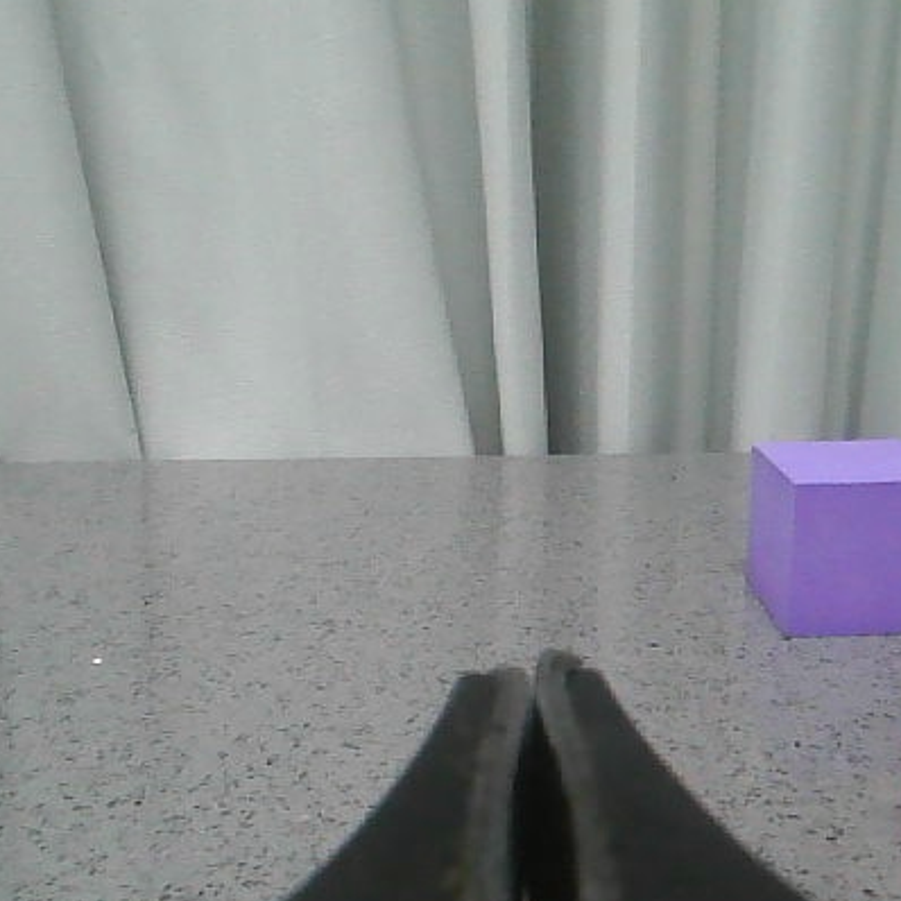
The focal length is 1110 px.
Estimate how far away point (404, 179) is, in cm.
62.3
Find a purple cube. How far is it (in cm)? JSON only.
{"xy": [854, 519], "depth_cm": 39.9}
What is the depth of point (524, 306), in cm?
64.6
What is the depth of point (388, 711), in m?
0.361
